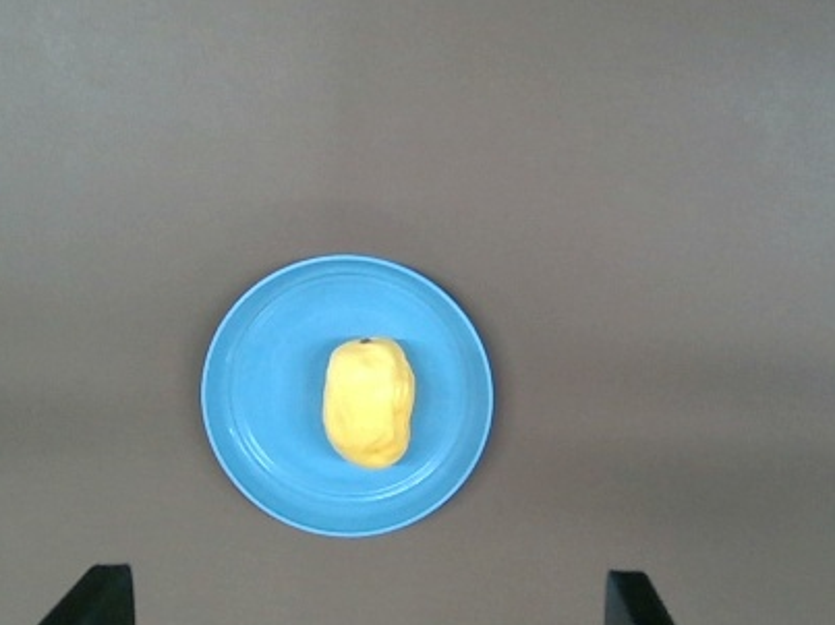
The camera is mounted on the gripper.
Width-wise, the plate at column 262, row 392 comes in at 199 mm.
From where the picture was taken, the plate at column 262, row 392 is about 562 mm away.
